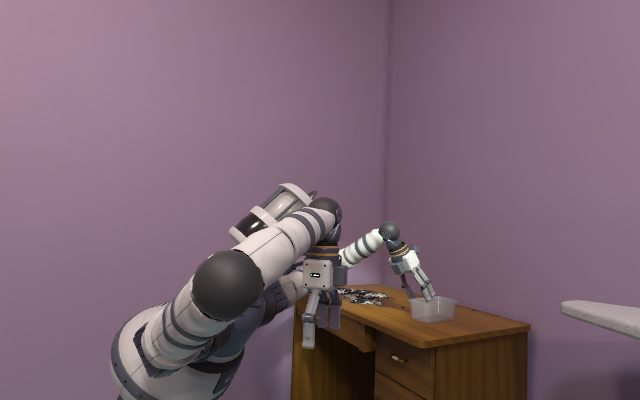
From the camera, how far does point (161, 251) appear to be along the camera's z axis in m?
1.382

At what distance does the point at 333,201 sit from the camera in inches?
27.25

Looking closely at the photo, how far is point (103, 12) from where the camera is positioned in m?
1.321

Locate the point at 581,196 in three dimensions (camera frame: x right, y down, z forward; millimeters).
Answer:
(766, -10, 1078)

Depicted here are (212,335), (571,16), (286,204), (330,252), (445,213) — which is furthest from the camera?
(445,213)

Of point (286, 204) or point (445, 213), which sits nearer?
point (286, 204)

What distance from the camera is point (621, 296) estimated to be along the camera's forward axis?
38.46 inches

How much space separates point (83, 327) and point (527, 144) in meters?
1.626

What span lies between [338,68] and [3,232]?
1460 millimetres

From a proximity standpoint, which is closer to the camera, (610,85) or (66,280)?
(610,85)

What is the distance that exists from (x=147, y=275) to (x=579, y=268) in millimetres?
1421

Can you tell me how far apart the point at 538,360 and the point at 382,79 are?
141.0 centimetres

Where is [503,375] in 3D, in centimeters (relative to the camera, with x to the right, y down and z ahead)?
(54.8, 52.4, 109.9)

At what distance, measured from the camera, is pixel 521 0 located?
128.8cm

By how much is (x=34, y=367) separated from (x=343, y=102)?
157.4 centimetres

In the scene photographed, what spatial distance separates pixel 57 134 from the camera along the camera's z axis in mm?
1242

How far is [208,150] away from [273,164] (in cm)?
28.1

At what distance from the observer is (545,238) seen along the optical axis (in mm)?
1161

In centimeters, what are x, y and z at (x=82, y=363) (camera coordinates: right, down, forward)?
(-80.8, 55.6, 125.2)

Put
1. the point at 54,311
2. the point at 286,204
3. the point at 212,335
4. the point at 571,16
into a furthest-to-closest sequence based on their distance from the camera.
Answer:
1. the point at 54,311
2. the point at 571,16
3. the point at 286,204
4. the point at 212,335

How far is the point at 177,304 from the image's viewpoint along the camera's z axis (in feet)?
1.677

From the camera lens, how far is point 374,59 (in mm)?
1897

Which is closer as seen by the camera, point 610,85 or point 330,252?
point 330,252
